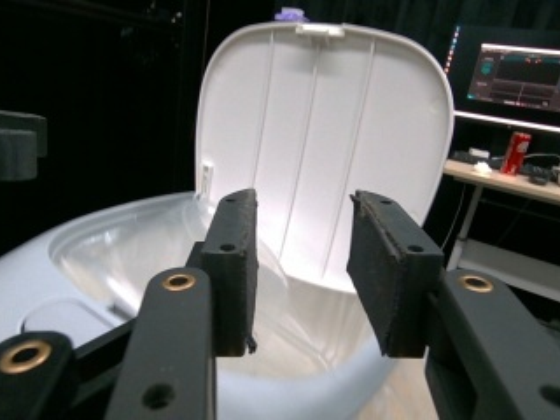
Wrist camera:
The liner at x=168, y=254 is how far from the camera? (in mm) Answer in JSON.
Answer:
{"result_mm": 255}
Let me check the distance from the liner at x=168, y=254 to point x=65, y=161. (in mm) Answer in JSON.
Answer:
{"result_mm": 1154}
Estimate the camera's range to point x=95, y=165. (in mm) Answer in JSON.
Answer:
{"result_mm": 1311}
So how far is point x=450, y=366 from point x=490, y=284? (in mm) Answer in JSON.
Answer:
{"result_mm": 17}
Given point x=312, y=163 and point x=42, y=58, return the one closer to the camera. Answer in JSON.
Answer:
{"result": "point x=312, y=163"}
Is the gap between the camera and point x=450, y=366 smaller than 160 mm? Answer in JSON.
Answer:
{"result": true}
i need the depth for point x=65, y=161
(in mm) Answer in JSON.
Answer:
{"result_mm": 1212}
Taking depth into account, what's the distance between point x=42, y=58 and point x=312, y=163? (in mm) Answer in JSON.
Answer:
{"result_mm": 1122}
